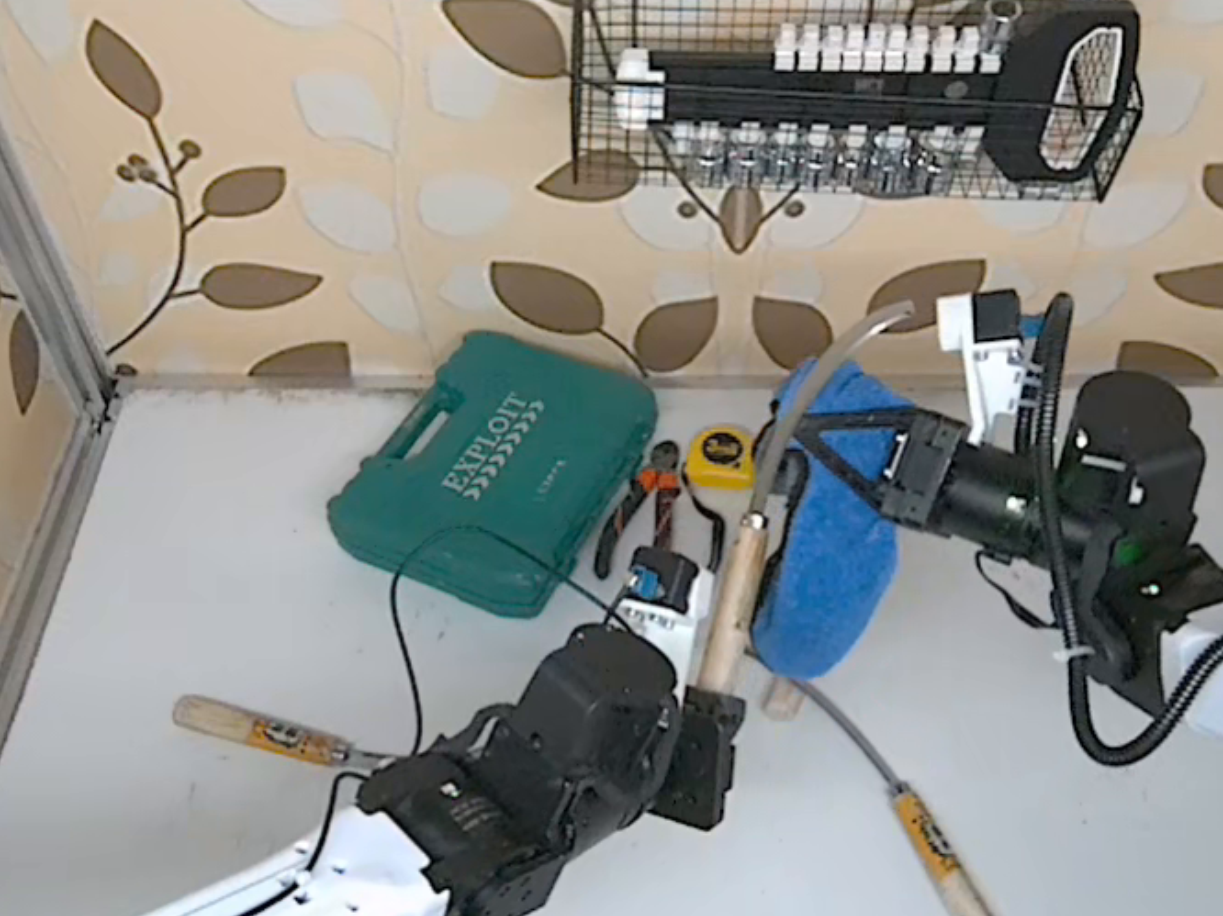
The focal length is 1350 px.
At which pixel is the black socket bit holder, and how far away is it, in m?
(1040, 94), 0.853 m
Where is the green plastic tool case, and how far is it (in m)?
(502, 483), 1.091 m
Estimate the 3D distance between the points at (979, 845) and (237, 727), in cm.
53.8
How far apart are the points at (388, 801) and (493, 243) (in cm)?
65.9
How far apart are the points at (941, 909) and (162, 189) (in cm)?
82.8
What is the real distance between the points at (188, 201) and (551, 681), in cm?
69.8
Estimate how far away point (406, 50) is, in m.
1.012
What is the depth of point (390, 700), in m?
0.690
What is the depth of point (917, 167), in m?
0.897
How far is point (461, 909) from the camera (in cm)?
58.0
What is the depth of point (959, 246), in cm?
114.6
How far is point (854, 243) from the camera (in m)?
1.142
